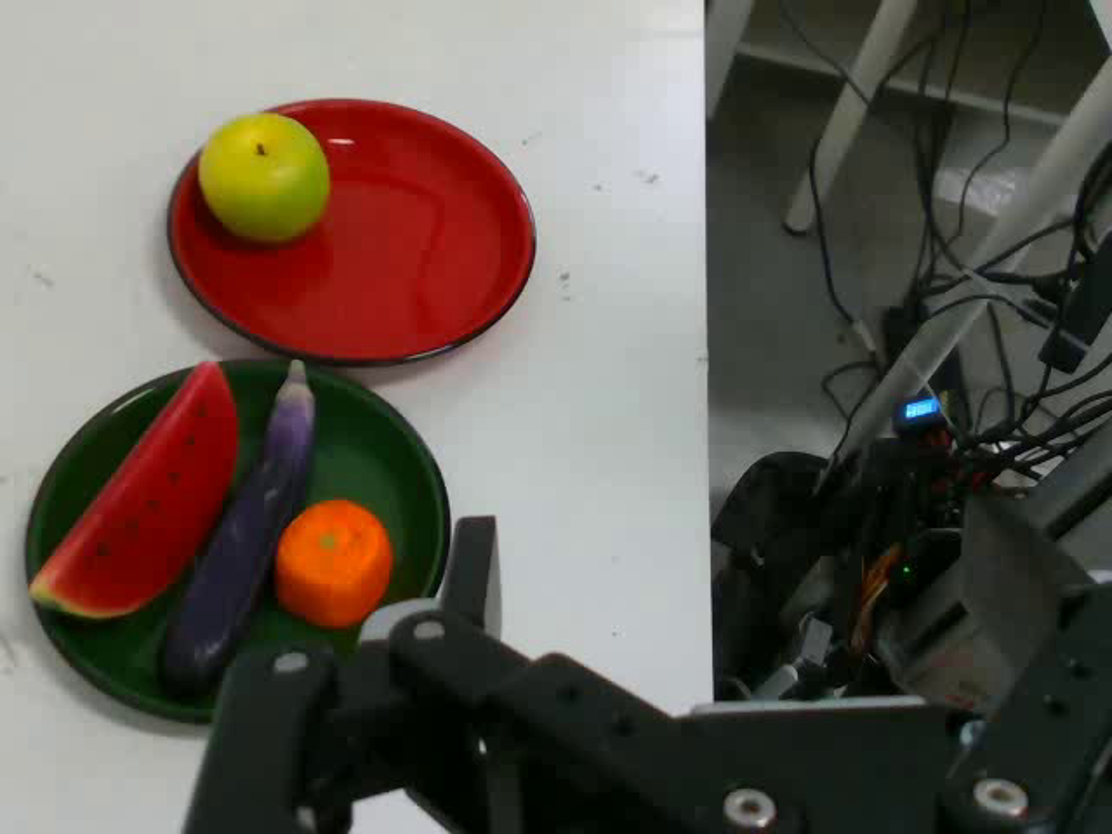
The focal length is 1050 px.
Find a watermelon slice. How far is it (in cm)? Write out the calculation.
Location: (141, 530)
Endpoints: (77, 615), (235, 408)
Size in pixels = √((235 − 77)² + (615 − 408)²) = 260 px
Physical size ≈ 14.0 cm
Distance = focal length × physical size ÷ size in pixels = 1050 × 14.0 ÷ 260 = 56.5 cm
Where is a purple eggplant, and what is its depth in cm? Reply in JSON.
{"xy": [205, 629], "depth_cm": 53.7}
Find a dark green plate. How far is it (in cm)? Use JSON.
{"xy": [372, 461], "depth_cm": 64.0}
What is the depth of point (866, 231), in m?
1.739
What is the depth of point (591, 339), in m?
0.744
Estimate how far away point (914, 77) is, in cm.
177.4
